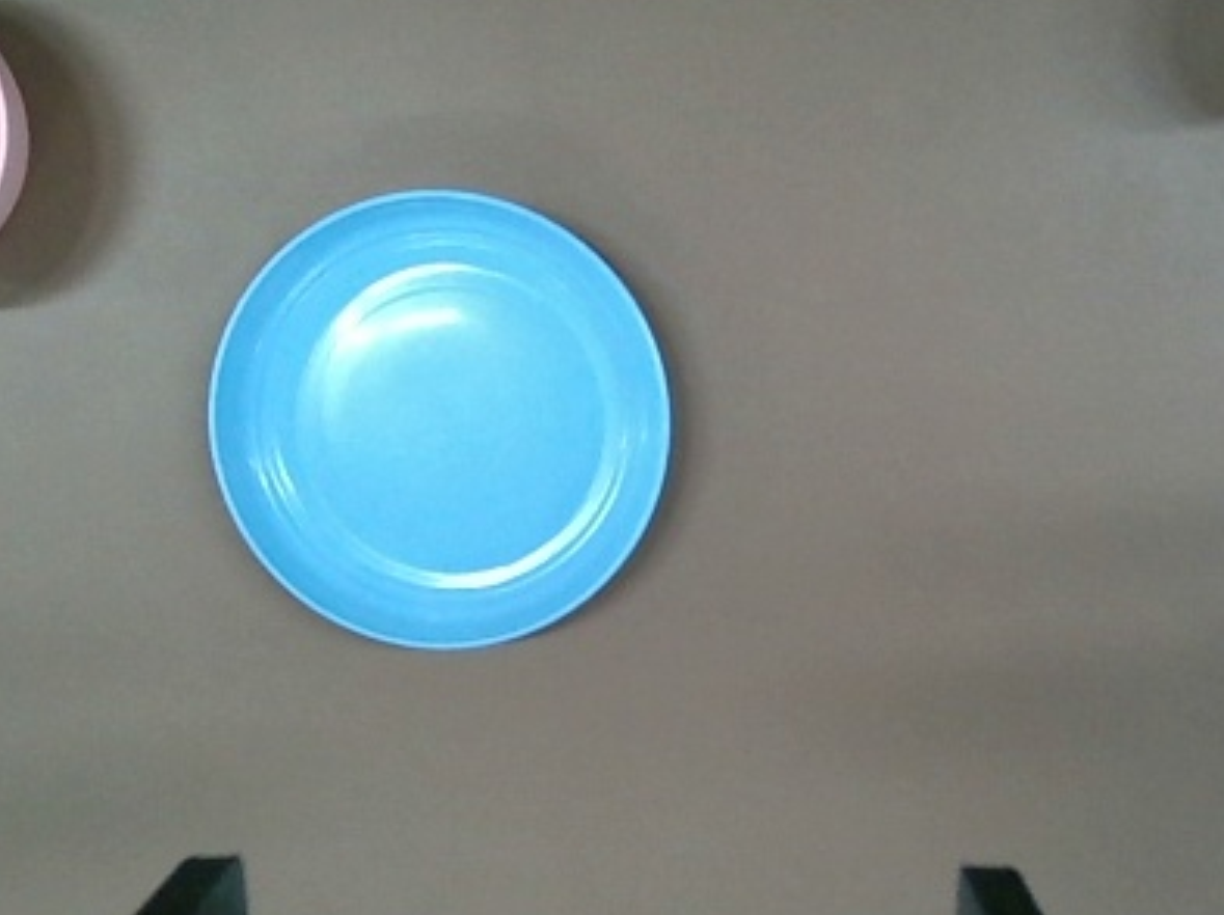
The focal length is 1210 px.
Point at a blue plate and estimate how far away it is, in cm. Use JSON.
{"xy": [440, 406], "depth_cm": 54.0}
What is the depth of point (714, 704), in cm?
56.2
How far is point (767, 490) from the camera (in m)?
0.551
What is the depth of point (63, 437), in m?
0.545
